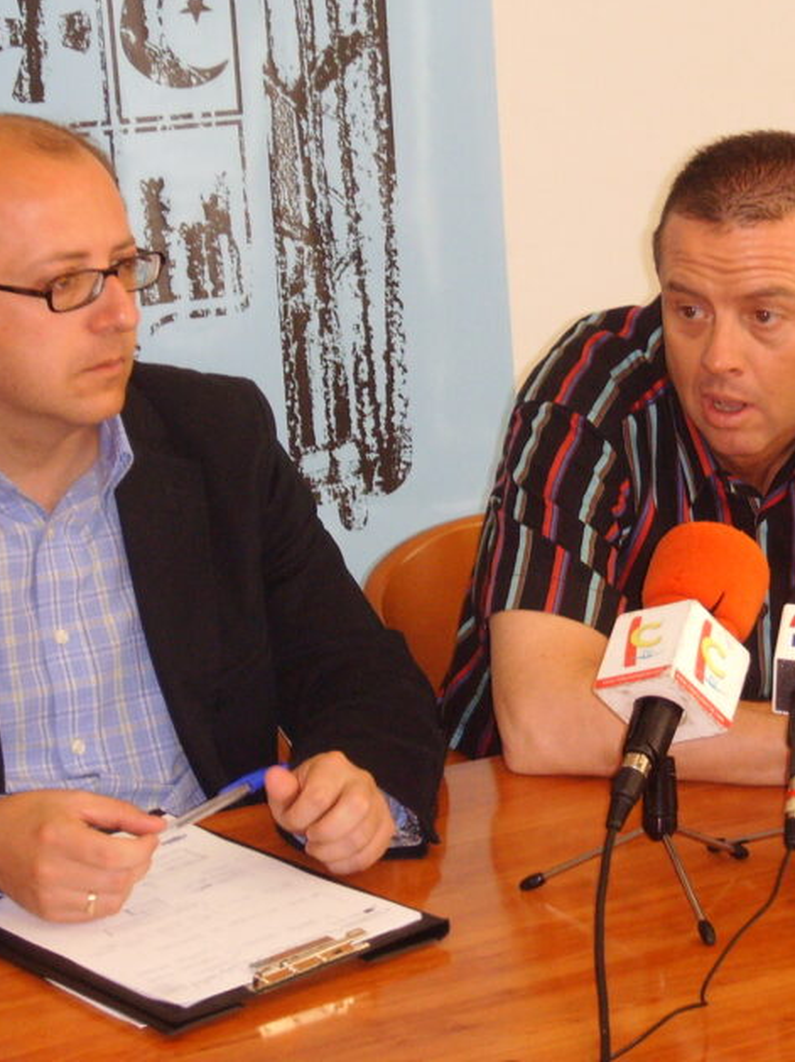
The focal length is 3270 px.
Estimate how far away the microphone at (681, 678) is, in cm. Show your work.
Edges: (725, 524), (613, 834)
Real size across the line of sight ≈ 23.4 cm
Size in pixels = √((725 - 613)² + (834 - 524)²) = 330 px
Distance = focal length × real size / size in pixels = 3270 × 23.4 / 330 = 231.9 cm
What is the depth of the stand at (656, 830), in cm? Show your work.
Edges: (520, 889), (672, 758)
Real size across the line of sight ≈ 14.2 cm
Size in pixels = √((672 - 520)² + (889 - 758)²) = 201 px
Distance = focal length × real size / size in pixels = 3270 × 14.2 / 201 = 231.0 cm
